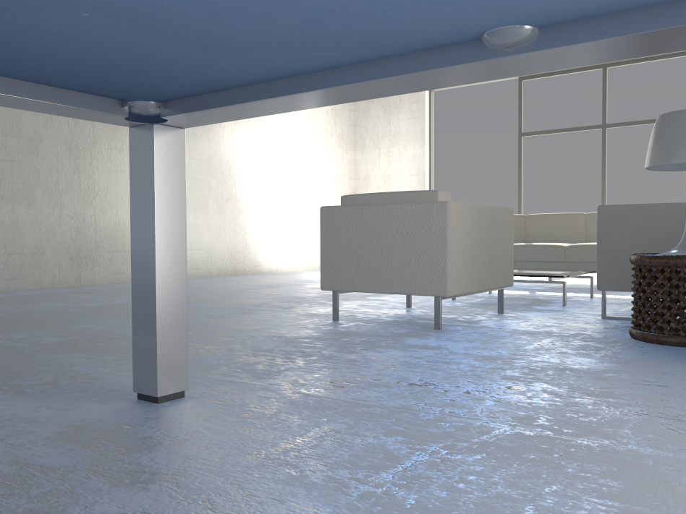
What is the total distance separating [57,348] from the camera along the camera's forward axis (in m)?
2.52

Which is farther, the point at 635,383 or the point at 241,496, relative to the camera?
the point at 635,383

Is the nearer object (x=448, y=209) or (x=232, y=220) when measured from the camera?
(x=448, y=209)

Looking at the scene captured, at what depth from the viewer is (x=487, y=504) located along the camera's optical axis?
1.01 meters

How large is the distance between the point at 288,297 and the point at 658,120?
279 centimetres

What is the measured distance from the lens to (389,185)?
9153mm

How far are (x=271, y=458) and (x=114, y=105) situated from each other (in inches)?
35.1

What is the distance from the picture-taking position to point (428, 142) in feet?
29.1

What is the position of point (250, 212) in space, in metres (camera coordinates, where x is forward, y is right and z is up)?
(7.76, -1.11, 0.54)

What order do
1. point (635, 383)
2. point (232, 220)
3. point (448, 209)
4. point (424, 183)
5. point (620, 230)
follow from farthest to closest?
point (424, 183)
point (232, 220)
point (620, 230)
point (448, 209)
point (635, 383)

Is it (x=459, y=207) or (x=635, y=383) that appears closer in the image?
(x=635, y=383)

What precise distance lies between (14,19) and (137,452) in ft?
2.66

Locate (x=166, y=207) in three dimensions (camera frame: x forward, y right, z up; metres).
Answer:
(1.66, -0.45, 0.13)

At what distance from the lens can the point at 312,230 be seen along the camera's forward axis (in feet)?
28.7

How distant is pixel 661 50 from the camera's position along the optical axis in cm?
101

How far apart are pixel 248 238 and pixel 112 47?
263 inches

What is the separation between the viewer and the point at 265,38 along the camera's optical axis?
1060 millimetres

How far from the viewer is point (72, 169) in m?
5.89

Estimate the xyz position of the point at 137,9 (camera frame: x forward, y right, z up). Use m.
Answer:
(0.93, -0.30, 0.36)

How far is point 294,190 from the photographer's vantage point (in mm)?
8415

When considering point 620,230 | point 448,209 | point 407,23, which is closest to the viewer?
point 407,23

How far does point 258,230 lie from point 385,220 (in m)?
4.93

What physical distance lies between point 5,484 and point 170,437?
1.11 ft
